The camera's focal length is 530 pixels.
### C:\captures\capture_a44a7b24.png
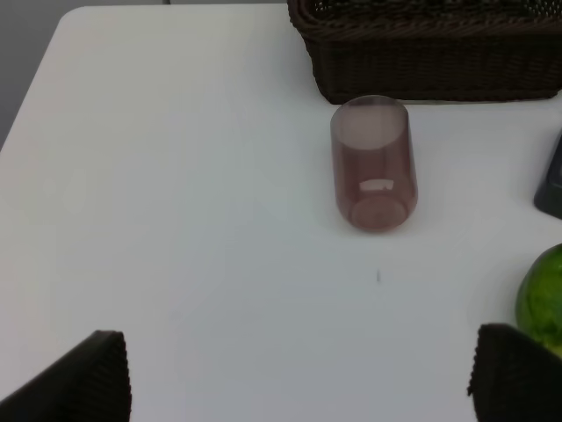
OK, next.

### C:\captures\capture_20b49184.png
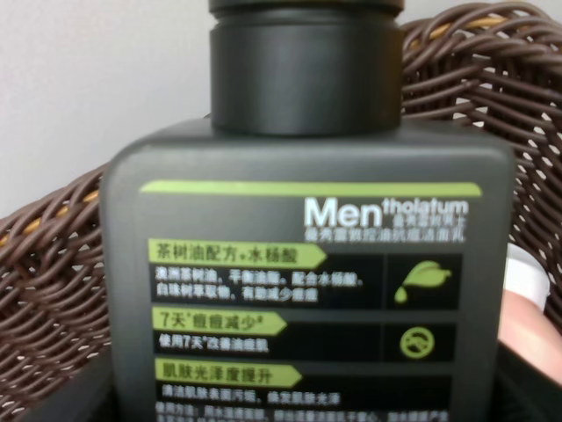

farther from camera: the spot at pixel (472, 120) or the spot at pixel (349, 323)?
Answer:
The spot at pixel (472, 120)
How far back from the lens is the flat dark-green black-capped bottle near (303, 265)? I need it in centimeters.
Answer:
7.4 centimeters
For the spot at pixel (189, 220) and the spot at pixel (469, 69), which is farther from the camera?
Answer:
The spot at pixel (469, 69)
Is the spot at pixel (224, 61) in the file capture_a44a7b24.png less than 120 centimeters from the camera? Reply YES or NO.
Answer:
YES
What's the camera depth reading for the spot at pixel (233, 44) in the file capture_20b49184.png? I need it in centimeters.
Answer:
8.0 centimeters
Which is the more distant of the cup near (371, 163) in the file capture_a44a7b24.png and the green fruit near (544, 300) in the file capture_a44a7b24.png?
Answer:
The cup
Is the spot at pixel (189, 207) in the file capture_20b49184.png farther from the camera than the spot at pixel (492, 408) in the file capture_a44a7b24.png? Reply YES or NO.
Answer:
NO
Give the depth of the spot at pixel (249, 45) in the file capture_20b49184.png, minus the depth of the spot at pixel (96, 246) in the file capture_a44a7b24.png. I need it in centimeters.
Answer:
-34.4 centimeters
